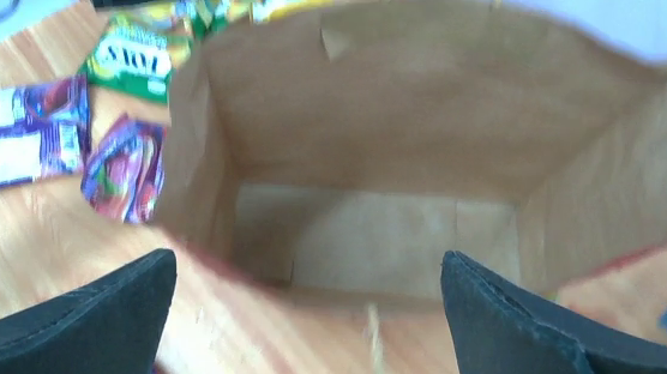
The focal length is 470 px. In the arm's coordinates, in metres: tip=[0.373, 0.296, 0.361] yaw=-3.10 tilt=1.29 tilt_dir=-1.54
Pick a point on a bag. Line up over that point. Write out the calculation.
Bag: pixel (352, 140)
Spot straight below the gripper: (302, 361)
Error right in the picture ≈ 0.042 m
Error up in the picture ≈ 0.187 m
Picture right, in the arm's axes = (cos(yaw), sin(yaw)) = (cos(-3.10), sin(-3.10)) = (-0.999, -0.042)
Picture up, in the arm's axes = (-sin(yaw), cos(yaw)) = (0.042, -0.999)
Move = error right · picture right + error up · picture up = 0.042 · (-0.999, -0.042) + 0.187 · (0.042, -0.999) = (-0.034, -0.189) m
Goal = tip + move = (0.373, 0.296) + (-0.034, -0.189) = (0.339, 0.107) m
Length of the move = √((-0.034)² + (-0.189)²) = 0.192 m
Already lined up (within 0.02 m)? 0.192 ≥ 0.02, so no
